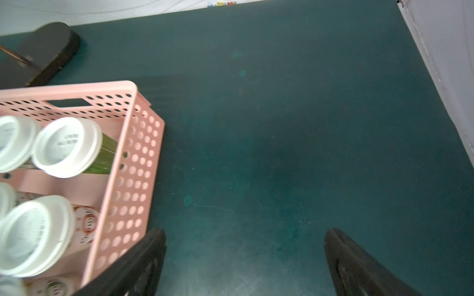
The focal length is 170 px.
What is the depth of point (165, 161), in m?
0.268
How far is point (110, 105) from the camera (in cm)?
27.0
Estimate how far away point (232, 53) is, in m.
0.329
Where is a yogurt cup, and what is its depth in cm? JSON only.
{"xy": [73, 149], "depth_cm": 21.0}
